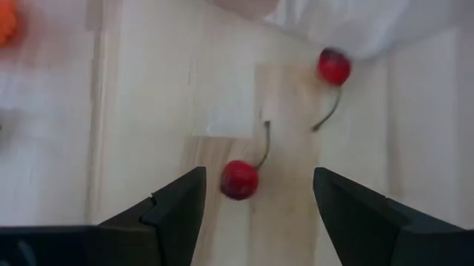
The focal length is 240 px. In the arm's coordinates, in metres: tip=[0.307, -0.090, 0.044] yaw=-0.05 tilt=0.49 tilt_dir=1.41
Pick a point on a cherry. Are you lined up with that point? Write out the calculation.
Cherry: at (240, 178)
Spot straight below the gripper: (254, 175)
Error right in the picture ≈ -0.009 m
Error up in the picture ≈ -0.001 m
Picture right, in the arm's axes = (cos(yaw), sin(yaw)) = (cos(-0.05), sin(-0.05)) = (0.999, -0.050)
Picture up, in the arm's axes = (-sin(yaw), cos(yaw)) = (0.050, 0.999)
Move = error right × picture right + error up × picture up = -0.009 × (0.999, -0.050) + (-0.001) × (0.050, 0.999) = (-0.009, -0.001) m
Target = tip + move = (0.307, -0.090) + (-0.009, -0.001) = (0.298, -0.091) m
Length of the move = √((-0.009)² + (-0.001)²) = 0.009 m
Lined up (within 0.02 m)? 0.009 < 0.02, so yes
